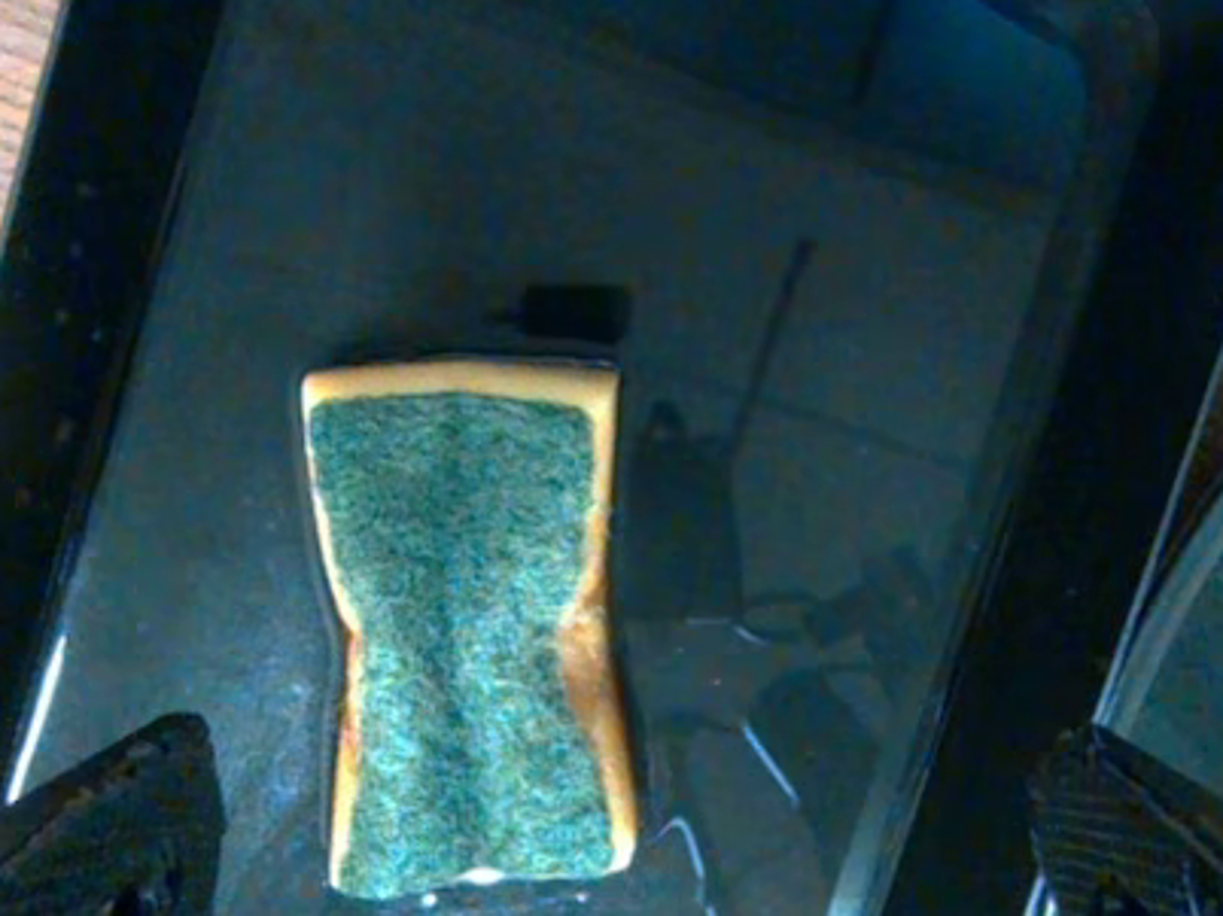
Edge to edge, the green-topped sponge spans 5 centimeters.
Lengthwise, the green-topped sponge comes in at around 9 centimeters.
